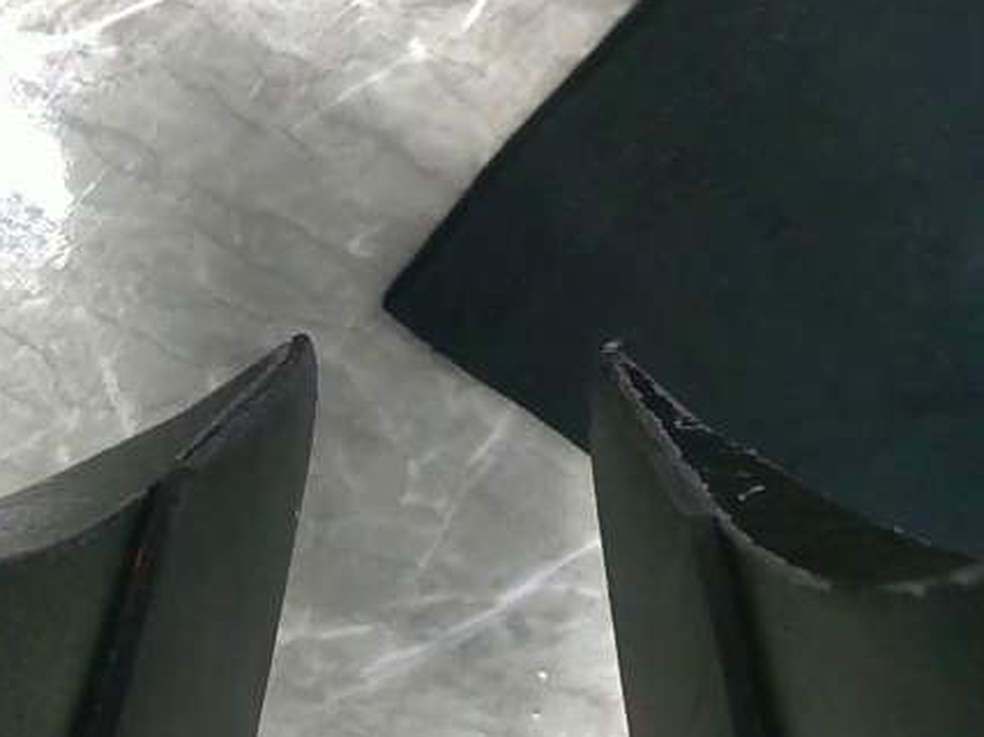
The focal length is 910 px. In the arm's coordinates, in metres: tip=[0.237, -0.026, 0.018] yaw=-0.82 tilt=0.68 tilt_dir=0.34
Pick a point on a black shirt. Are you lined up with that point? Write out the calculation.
Black shirt: pixel (858, 162)
Spot straight below the gripper: (433, 343)
Offset right in the image ~ 0.084 m
Offset up in the image ~ 0.030 m
Image right, in the arm's axes = (cos(yaw), sin(yaw)) = (cos(-0.82), sin(-0.82)) = (0.682, -0.731)
Image up, in the arm's axes = (-sin(yaw), cos(yaw)) = (0.731, 0.682)
Move = offset right * image right + offset up * image up = 0.084 * (0.682, -0.731) + 0.030 * (0.731, 0.682) = (0.079, -0.041) m
Goal = tip + move = (0.237, -0.026) + (0.079, -0.041) = (0.316, -0.067) m
Length of the move = sqrt(0.079**2 + (-0.041)**2) = 0.089 m
Lined up (within 0.02 m)? 0.089 >= 0.02, so no
